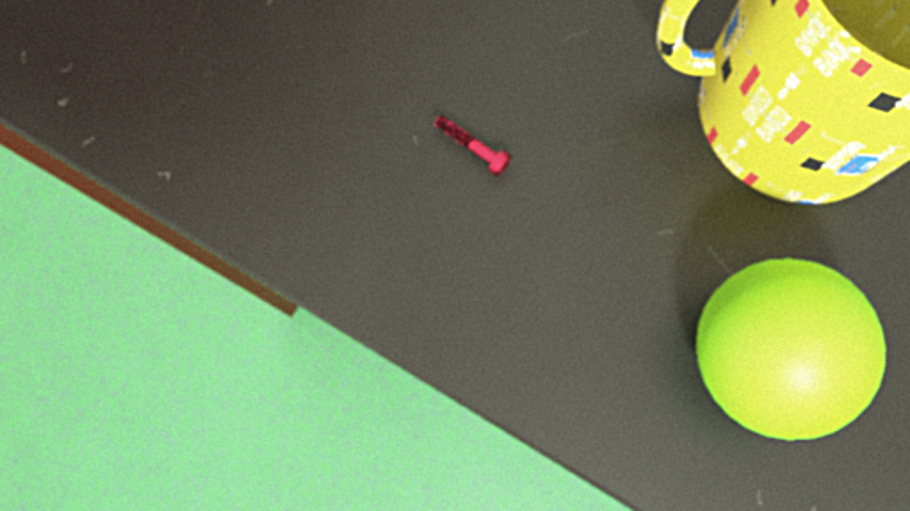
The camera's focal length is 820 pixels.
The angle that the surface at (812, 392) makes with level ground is 35 degrees.
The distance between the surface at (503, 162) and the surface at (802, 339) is 14 centimeters.
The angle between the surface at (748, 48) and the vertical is 0 degrees.
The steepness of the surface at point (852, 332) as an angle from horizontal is 22 degrees.
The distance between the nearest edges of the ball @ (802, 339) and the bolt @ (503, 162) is 10 centimeters.
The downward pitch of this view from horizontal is 77 degrees.
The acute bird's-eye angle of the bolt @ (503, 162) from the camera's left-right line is 37 degrees.
